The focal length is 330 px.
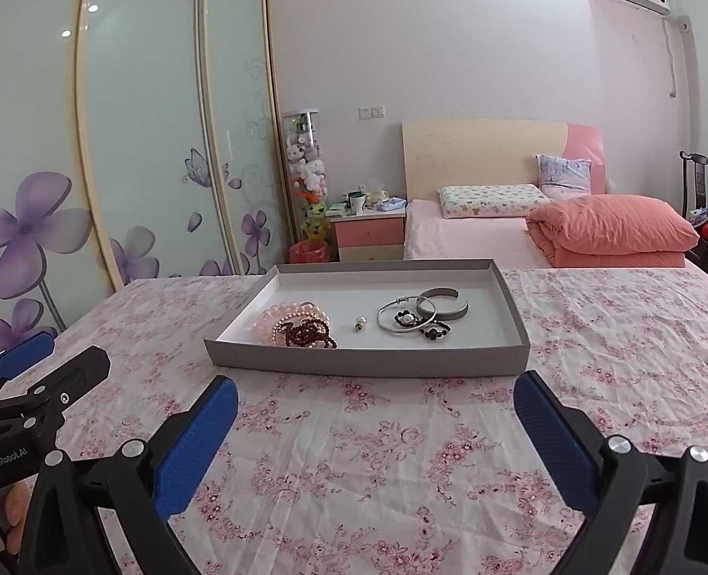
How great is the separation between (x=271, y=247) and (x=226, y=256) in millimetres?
513

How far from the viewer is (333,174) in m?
2.309

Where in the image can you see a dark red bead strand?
(310,335)

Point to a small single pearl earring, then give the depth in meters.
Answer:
(360, 323), 0.387 meters

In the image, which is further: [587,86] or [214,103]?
[587,86]

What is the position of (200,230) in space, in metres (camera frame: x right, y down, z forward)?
(-0.742, -0.271, 1.468)

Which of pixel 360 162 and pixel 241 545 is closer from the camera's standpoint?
pixel 241 545

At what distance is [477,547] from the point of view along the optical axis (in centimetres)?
14.2

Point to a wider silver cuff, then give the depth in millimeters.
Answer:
(445, 303), 407 millimeters

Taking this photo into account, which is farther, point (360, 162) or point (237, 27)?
point (360, 162)

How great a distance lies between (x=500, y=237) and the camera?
57.56 inches

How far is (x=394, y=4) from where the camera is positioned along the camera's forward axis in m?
1.684

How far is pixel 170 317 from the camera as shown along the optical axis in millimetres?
467

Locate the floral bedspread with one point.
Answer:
(431,470)

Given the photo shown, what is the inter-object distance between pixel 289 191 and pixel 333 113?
0.689 m

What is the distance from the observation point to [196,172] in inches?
55.47

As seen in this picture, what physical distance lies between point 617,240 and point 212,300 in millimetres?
1268

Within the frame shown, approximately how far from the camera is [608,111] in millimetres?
1668

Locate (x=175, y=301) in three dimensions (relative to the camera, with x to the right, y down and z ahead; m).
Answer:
(-0.313, 0.025, 0.524)

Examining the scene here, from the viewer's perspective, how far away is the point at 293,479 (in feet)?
0.686

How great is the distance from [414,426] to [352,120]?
7.457 feet
